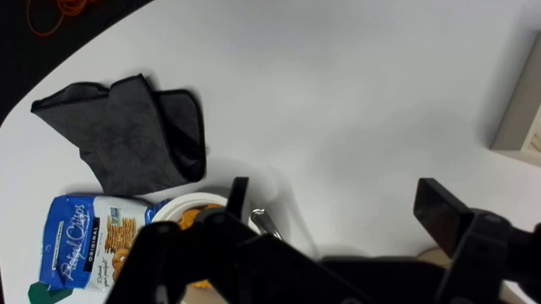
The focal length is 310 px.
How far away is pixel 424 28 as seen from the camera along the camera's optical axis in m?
0.348

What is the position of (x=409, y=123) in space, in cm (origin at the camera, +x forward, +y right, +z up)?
(35.5, 15.6, 3.4)

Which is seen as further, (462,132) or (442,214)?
(462,132)

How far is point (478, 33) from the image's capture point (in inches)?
13.23

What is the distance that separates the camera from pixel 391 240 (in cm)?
36.3

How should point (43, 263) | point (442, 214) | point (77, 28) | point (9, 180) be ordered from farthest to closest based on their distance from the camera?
point (77, 28), point (9, 180), point (43, 263), point (442, 214)

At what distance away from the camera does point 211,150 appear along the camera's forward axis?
1.358ft

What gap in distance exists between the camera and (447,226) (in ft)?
0.434

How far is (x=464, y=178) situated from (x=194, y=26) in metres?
0.379

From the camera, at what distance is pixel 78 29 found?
1348mm

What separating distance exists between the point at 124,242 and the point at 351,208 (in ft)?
0.991

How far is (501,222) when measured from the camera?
4.46 inches

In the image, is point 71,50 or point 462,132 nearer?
point 462,132

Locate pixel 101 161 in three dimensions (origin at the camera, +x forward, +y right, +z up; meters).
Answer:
(0.414, -0.229, -0.012)

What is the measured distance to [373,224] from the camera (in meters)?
0.368

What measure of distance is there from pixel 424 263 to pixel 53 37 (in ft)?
5.676

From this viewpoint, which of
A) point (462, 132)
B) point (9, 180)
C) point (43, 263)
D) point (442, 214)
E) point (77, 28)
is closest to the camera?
point (442, 214)

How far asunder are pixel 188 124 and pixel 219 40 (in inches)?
4.64

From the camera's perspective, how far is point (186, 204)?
36.6 centimetres

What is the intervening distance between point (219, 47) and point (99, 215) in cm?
28.2

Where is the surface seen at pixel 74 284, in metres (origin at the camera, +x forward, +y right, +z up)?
(0.417, -0.267, -0.176)

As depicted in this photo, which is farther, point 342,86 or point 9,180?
point 9,180

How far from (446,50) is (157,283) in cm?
37.4
